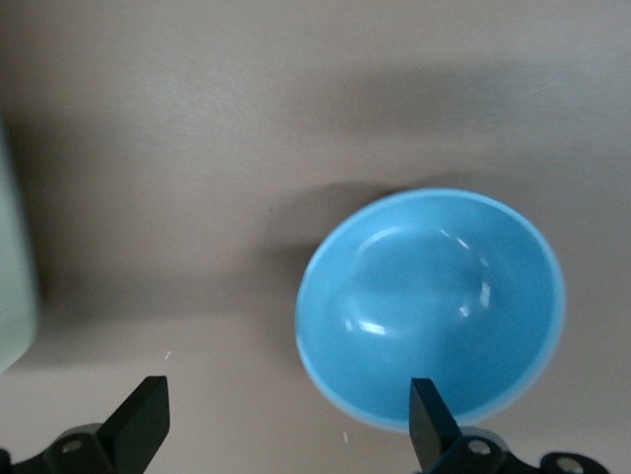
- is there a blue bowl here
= Yes.
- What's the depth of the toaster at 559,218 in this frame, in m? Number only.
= Not in view.
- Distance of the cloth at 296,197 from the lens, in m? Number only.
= No cloth in this image.
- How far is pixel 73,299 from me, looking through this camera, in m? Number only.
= 0.263
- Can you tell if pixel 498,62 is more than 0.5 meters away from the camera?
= No.
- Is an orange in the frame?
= No.
